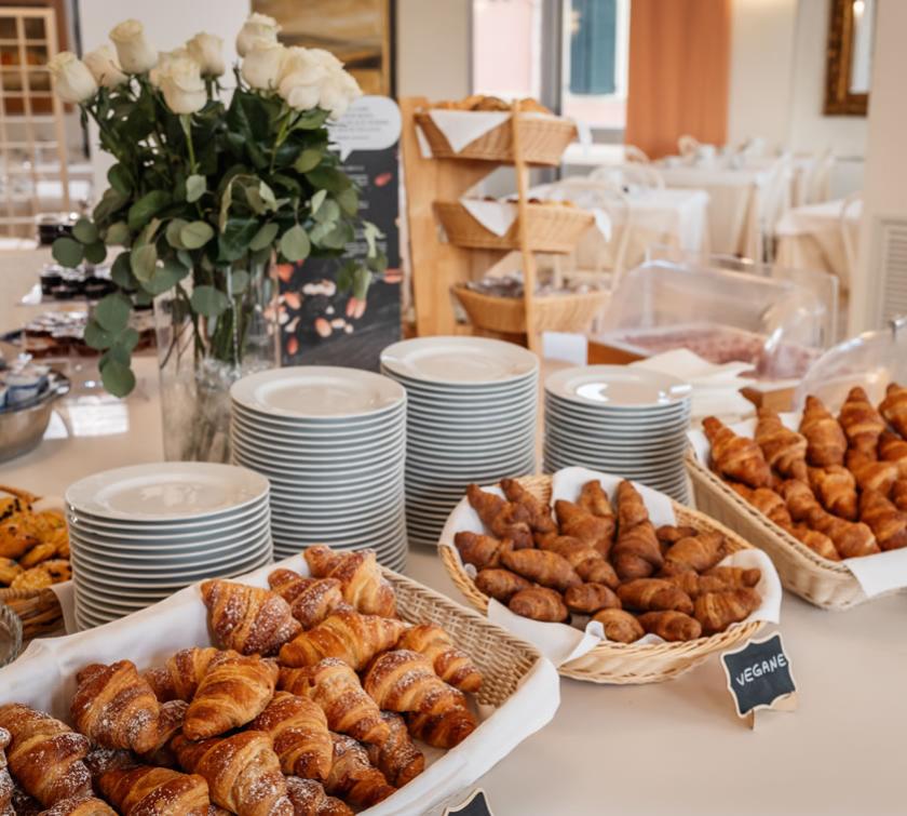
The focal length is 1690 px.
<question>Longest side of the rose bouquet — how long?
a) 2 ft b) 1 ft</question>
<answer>a) 2 ft</answer>
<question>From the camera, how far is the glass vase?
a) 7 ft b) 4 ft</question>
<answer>a) 7 ft</answer>
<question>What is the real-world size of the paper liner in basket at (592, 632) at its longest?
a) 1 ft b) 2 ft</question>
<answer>a) 1 ft</answer>
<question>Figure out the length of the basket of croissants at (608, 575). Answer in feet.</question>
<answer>1 ft</answer>
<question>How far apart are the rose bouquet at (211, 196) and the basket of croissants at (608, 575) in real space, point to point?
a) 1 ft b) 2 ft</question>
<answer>b) 2 ft</answer>
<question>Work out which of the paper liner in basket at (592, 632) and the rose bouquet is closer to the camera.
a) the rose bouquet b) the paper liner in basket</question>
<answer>b) the paper liner in basket</answer>
